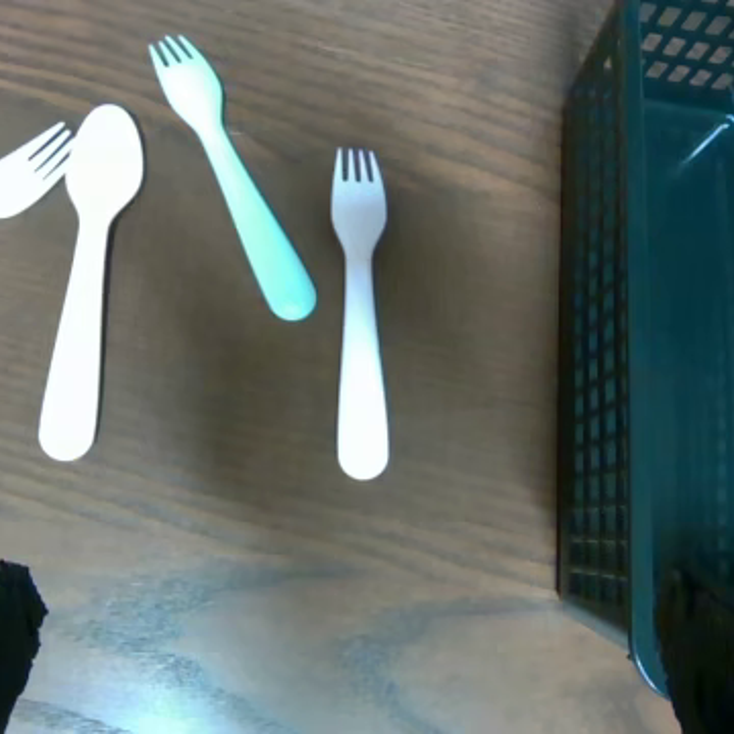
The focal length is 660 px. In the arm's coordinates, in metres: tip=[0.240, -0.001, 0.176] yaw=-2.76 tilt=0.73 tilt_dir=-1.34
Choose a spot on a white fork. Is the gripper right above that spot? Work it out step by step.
White fork: pixel (359, 206)
Where the gripper would land: (276, 564)
Gap right in the picture ≈ 0.033 m
Gap up in the picture ≈ 0.163 m
Picture right, in the arm's axes = (cos(yaw), sin(yaw)) = (cos(-2.76), sin(-2.76)) = (-0.928, -0.372)
Picture up, in the arm's axes = (-sin(yaw), cos(yaw)) = (0.372, -0.928)
Move = gap right * picture right + gap up * picture up = 0.033 * (-0.928, -0.372) + 0.163 * (0.372, -0.928) = (0.030, -0.164) m
New position = tip + move = (0.240, -0.001) + (0.030, -0.164) = (0.270, -0.165) m
Length of the move = sqrt(0.030^2 + (-0.164)^2) = 0.167 m
Lined up (within 0.02 m)? 0.167 >= 0.02, so no
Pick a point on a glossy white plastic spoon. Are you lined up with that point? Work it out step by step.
Glossy white plastic spoon: pixel (105, 166)
Where the gripper would land: (276, 564)
Gap right in the picture ≈ -0.085 m
Gap up in the picture ≈ 0.175 m
Picture right, in the arm's axes = (cos(yaw), sin(yaw)) = (cos(-2.76), sin(-2.76)) = (-0.928, -0.372)
Picture up, in the arm's axes = (-sin(yaw), cos(yaw)) = (0.372, -0.928)
Move = gap right * picture right + gap up * picture up = -0.085 * (-0.928, -0.372) + 0.175 * (0.372, -0.928) = (0.144, -0.131) m
New position = tip + move = (0.240, -0.001) + (0.144, -0.131) = (0.384, -0.132) m
Length of the move = sqrt(0.144^2 + (-0.131)^2) = 0.195 m
Lined up (within 0.02 m)? 0.195 >= 0.02, so no
